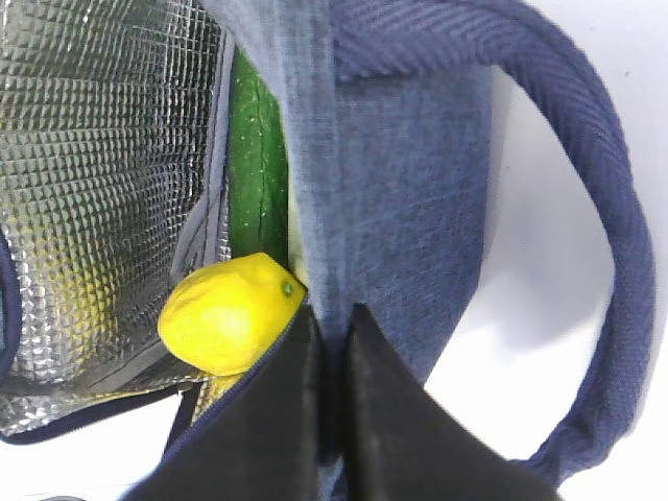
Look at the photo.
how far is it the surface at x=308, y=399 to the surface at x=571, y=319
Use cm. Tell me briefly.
I'd say 12 cm.
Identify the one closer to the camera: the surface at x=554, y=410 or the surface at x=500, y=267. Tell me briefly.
The surface at x=554, y=410, it seems.
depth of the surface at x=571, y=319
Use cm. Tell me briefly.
Maybe 17 cm.
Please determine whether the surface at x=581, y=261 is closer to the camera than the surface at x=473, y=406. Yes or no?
yes
